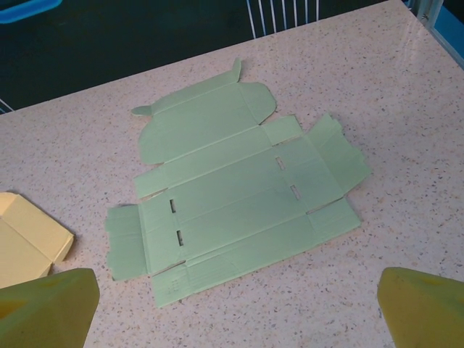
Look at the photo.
Operator: How far off are the gripper fingertips from the pale yellow paper box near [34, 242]? Tell me briefly.
Robot: About 15.8 inches straight-line.
